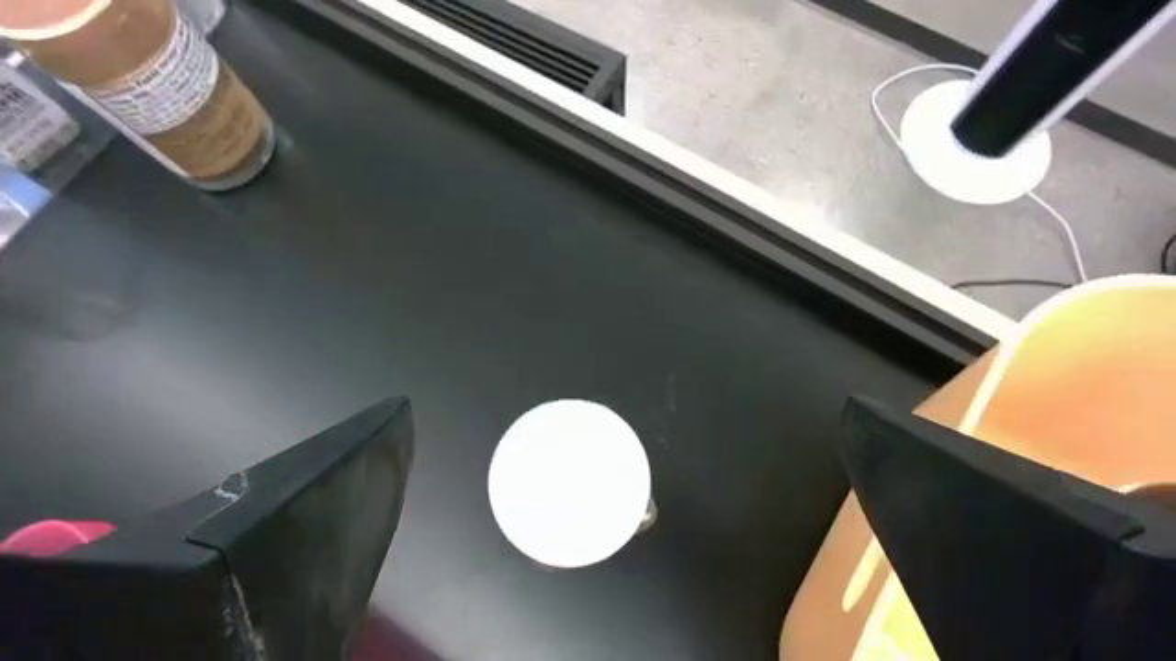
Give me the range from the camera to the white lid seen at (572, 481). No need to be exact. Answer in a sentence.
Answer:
The distance between the lens and the white lid seen at (572, 481) is 17 centimeters.
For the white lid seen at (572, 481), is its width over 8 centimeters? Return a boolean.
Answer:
False
